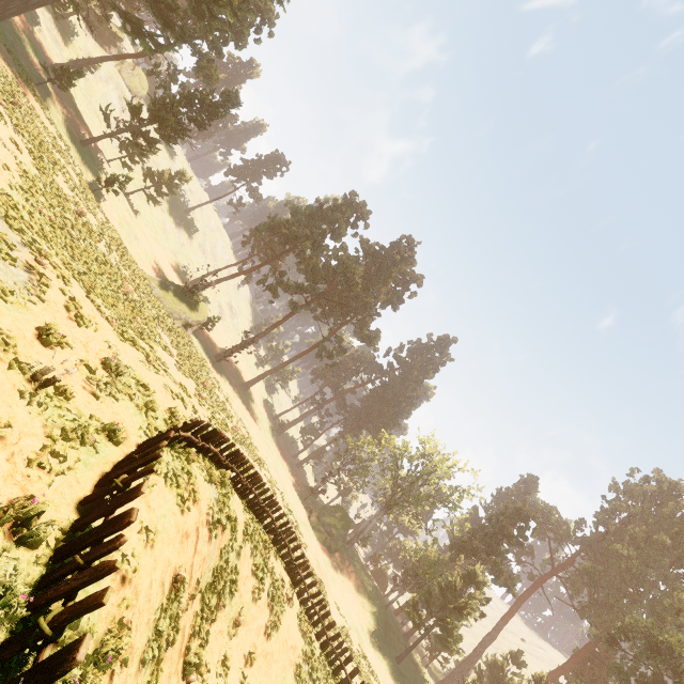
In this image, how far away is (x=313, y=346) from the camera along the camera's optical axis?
57750 mm

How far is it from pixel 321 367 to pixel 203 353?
109 ft

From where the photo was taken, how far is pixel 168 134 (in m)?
35.8

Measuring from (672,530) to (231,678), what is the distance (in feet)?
227

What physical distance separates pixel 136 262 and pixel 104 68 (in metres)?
40.6

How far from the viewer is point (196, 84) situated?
67500 millimetres

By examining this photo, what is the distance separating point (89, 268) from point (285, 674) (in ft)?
69.0

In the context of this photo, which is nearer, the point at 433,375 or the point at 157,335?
the point at 157,335

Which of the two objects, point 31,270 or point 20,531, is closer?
point 20,531

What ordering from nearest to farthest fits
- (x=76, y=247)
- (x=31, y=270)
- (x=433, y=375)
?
(x=31, y=270), (x=76, y=247), (x=433, y=375)

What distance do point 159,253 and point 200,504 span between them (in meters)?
49.2

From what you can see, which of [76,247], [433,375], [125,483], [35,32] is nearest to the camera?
[125,483]

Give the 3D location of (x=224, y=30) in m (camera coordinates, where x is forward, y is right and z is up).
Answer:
(32.31, -11.06, 29.43)

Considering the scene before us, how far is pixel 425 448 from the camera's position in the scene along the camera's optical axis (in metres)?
55.0

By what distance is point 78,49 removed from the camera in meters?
46.2

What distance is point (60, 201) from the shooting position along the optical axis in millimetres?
17844

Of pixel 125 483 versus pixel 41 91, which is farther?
pixel 41 91

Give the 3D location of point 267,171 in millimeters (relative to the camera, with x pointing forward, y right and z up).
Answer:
(70562, -15325, 35171)

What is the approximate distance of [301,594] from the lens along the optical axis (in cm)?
1928

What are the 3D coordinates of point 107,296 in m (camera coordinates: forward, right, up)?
(16.75, -11.49, 2.22)

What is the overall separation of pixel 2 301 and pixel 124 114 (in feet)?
215

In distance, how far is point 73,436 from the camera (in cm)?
692

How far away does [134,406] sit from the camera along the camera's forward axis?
9602 millimetres
